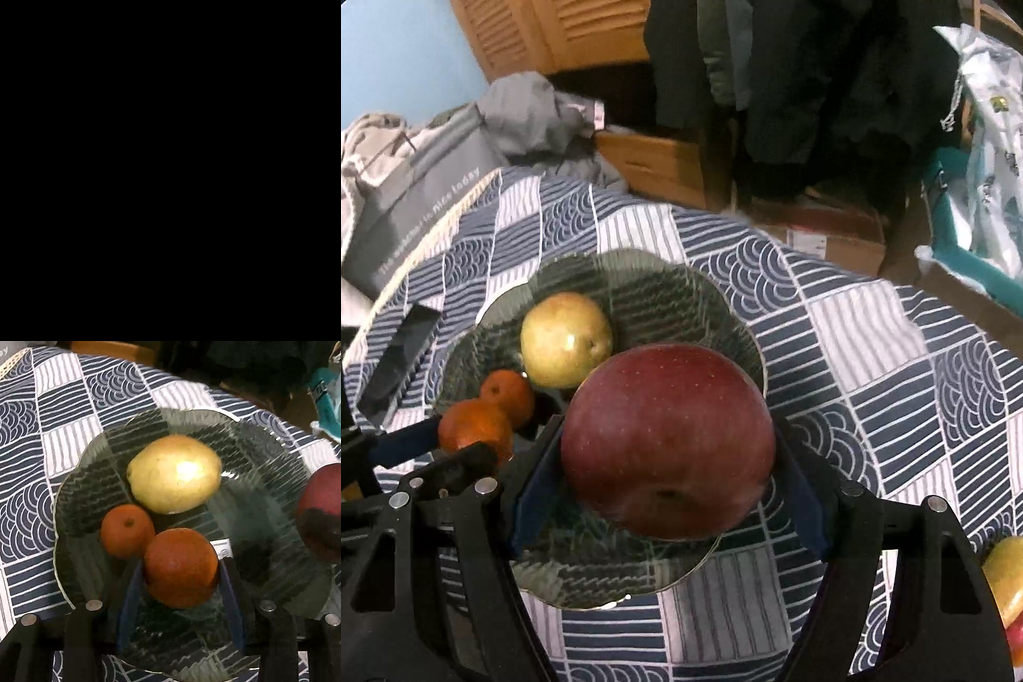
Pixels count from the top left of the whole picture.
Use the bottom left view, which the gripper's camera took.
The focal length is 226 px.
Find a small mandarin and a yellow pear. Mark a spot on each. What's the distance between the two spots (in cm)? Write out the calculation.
Small mandarin: at (128, 530), depth ≈ 16.5 cm
Yellow pear: at (175, 473), depth ≈ 17.5 cm
Difference across the image ≈ 5.6 cm
Depth difference = 17.5 - 16.5 = 1.0 cm
Distance = sqrt(difference across the image^2 + depth difference^2) = sqrt(5.6^2 + 1.0^2) = 5.7 cm
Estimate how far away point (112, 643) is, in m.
0.063
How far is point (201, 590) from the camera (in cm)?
11.0
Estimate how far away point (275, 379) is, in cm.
52.9
